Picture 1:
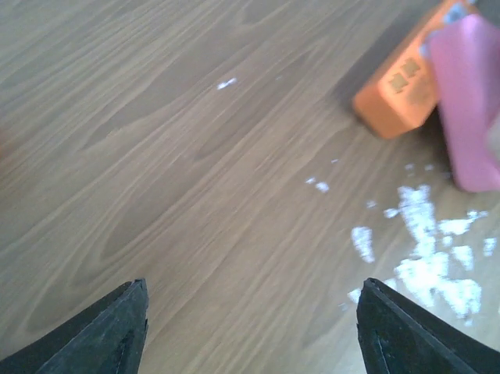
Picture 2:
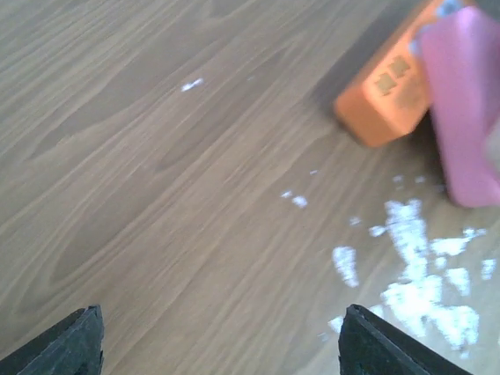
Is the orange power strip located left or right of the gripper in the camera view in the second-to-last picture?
right

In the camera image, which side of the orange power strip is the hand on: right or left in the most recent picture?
left

